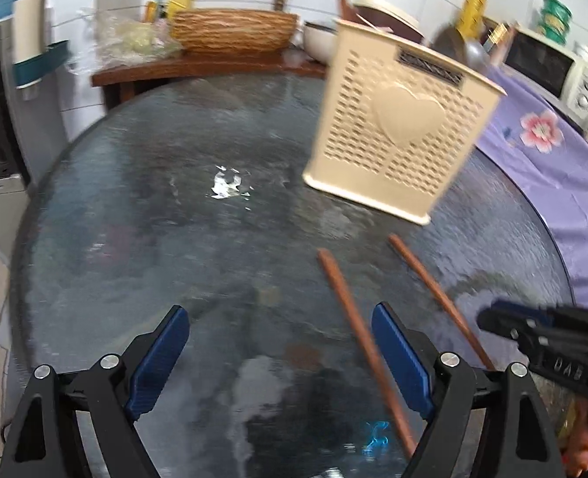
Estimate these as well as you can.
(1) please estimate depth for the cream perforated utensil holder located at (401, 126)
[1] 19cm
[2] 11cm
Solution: [1]
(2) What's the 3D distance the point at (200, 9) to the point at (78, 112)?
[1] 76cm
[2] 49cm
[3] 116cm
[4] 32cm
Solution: [2]
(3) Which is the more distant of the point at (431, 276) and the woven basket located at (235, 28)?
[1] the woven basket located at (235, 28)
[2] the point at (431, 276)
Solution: [1]
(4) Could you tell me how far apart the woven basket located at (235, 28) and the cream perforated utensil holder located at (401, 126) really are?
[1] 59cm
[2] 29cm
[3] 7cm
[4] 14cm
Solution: [1]
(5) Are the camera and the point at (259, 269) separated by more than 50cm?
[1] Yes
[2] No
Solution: [2]
